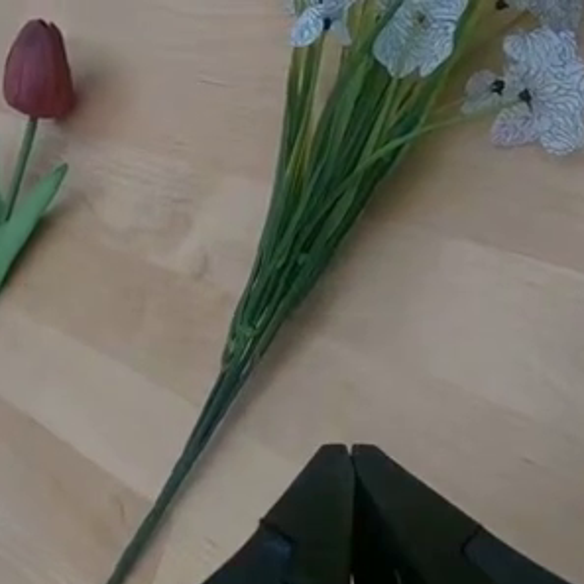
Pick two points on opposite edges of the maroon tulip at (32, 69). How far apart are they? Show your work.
True span ≈ 3.0 cm
Edges: (4, 69), (69, 69)
Span in pixels = 69 - 4 = 65 px
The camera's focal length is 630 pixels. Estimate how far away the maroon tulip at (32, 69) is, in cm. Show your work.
Depth = focal length × true span / span in pixels = 630 × 3.0 / 65 = 29.1 cm
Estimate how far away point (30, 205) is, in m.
0.312
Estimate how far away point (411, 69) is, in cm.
19.7
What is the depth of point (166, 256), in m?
0.276
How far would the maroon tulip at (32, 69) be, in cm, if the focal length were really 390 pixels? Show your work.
Depth = focal length × true span / span in pixels = 390 × 3.0 / 65 = 18.0 cm
